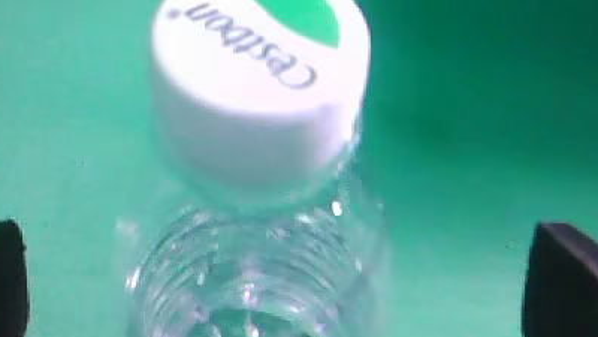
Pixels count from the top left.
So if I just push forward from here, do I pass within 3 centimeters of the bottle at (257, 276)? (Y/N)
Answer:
Y.
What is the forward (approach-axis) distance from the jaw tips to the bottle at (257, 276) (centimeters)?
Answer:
Roughly 1.7 centimeters.
